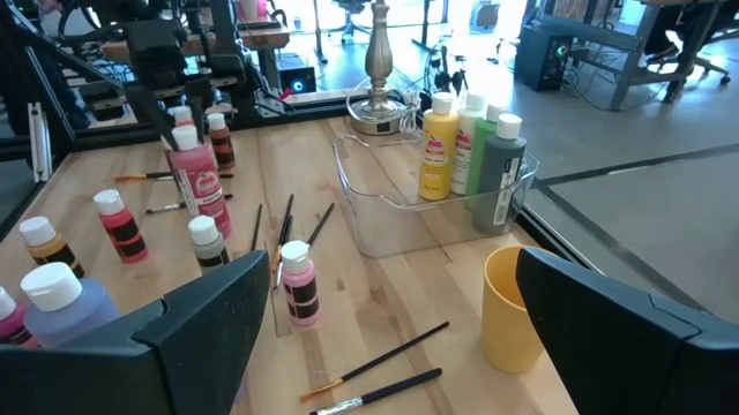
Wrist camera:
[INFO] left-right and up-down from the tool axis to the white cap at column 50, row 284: left by 22.2cm, down by 8.0cm
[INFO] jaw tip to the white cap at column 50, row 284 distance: 26.3cm
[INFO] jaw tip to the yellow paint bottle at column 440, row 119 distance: 44.2cm
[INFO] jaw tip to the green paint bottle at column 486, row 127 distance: 42.9cm
